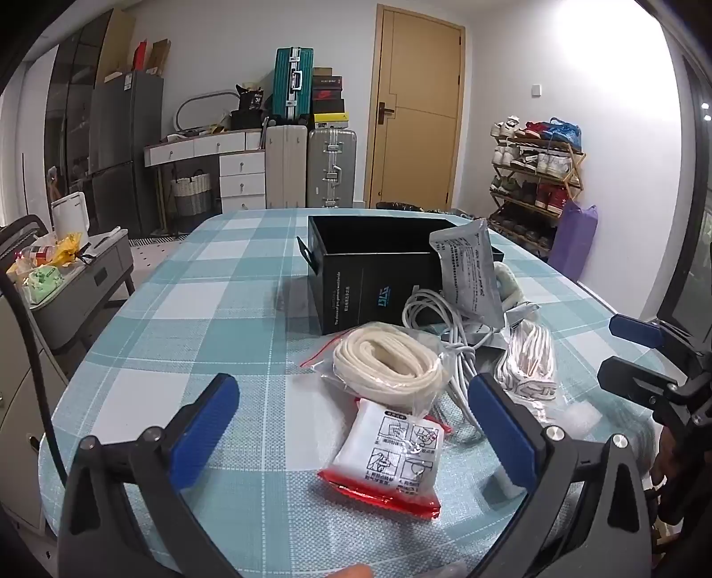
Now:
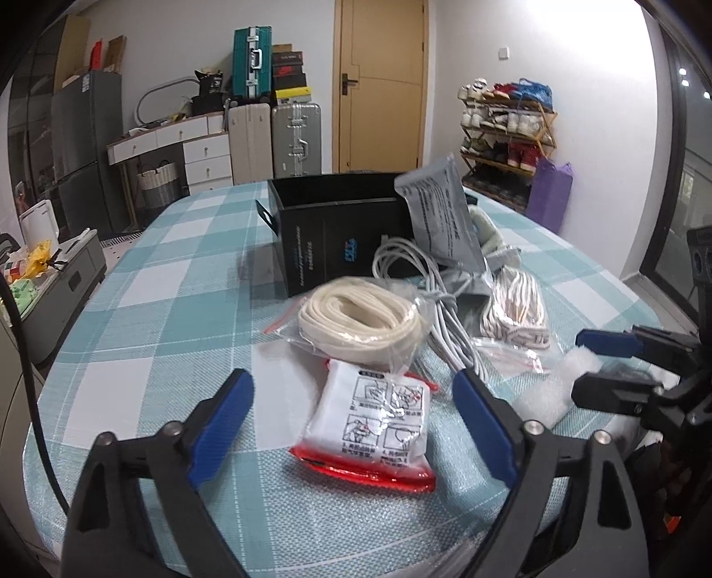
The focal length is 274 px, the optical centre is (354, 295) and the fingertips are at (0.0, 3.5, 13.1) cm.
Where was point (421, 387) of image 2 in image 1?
[437, 429]
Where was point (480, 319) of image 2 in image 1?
[494, 369]
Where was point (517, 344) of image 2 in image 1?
[525, 395]
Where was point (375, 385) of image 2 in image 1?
[398, 425]
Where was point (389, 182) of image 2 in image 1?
[425, 236]
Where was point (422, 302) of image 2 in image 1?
[445, 355]
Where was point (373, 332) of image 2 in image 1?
[400, 379]
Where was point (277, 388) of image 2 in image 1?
[308, 417]
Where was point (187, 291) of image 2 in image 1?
[223, 313]
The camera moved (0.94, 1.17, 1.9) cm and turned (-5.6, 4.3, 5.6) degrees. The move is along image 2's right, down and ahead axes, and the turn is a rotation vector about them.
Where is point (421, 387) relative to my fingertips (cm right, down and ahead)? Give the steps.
Same point in image 1: (437, 429)
Lens distortion: too large to triangulate
Estimated depth ≈ 12.0 cm
Right of the camera ≈ 3.1 cm
Down from the camera ≈ 4.3 cm
From the fingertips = (right, down, depth) - fingertips = (3.1, 4.3, 12.0) - (0.0, 3.5, 13.1) = (3.1, 0.8, -1.1) cm
Would the fingertips close on that exact spot? maybe
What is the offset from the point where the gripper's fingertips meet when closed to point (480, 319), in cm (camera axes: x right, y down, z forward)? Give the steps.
Same point in image 1: (494, 369)
Lens distortion: too large to triangulate
Estimated depth ≈ 17.7 cm
Right of the camera ≈ 8.8 cm
Down from the camera ≈ 1.6 cm
From the fingertips = (right, down, depth) - fingertips = (8.8, 1.6, 17.7) - (0.0, 3.5, 13.1) = (8.8, -1.9, 4.6) cm
Would the fingertips close on that exact spot? no
